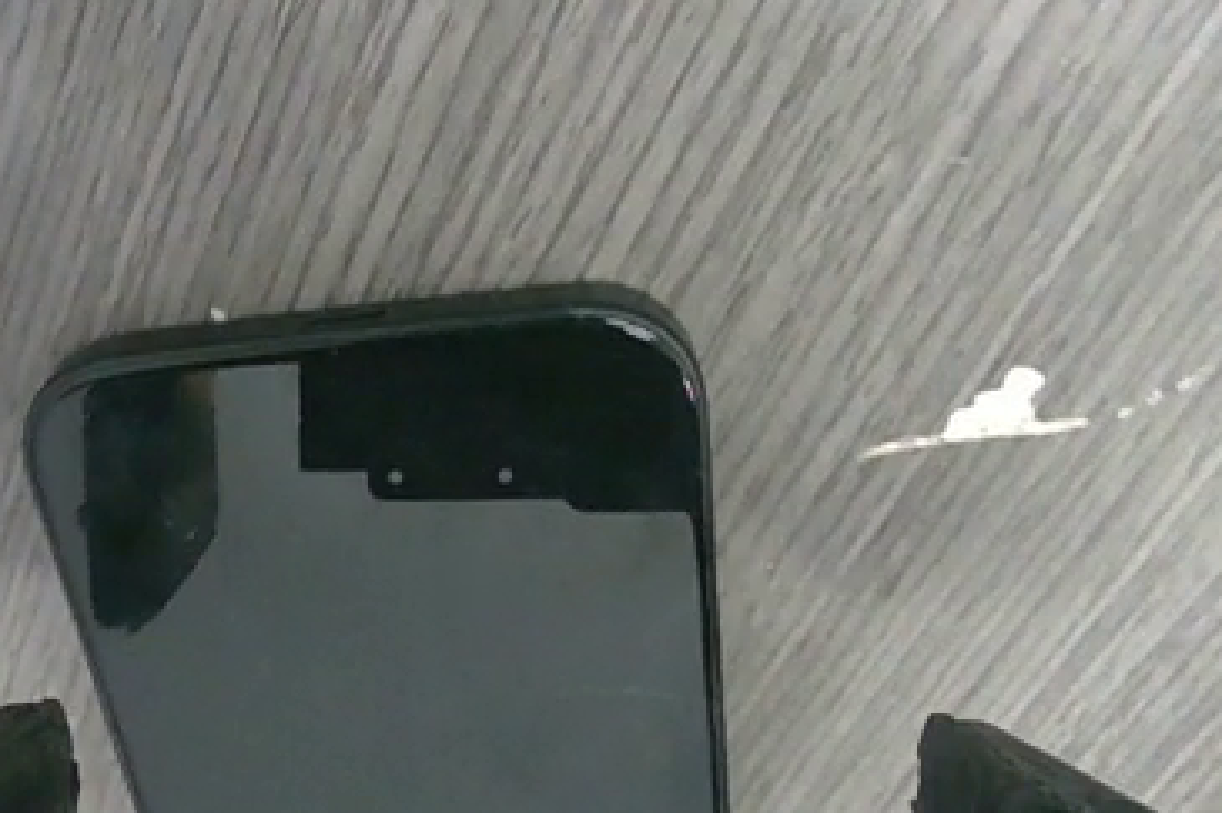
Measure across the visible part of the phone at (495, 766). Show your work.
True span: about 7.2 cm
Edge pixels: (140, 806), (722, 742)
Apparent span = sqrt((722 - 140)^2 + (806 - 742)^2) = 586 px
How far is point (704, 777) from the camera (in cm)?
17.7
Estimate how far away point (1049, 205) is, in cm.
14.3
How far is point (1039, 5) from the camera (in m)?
0.13
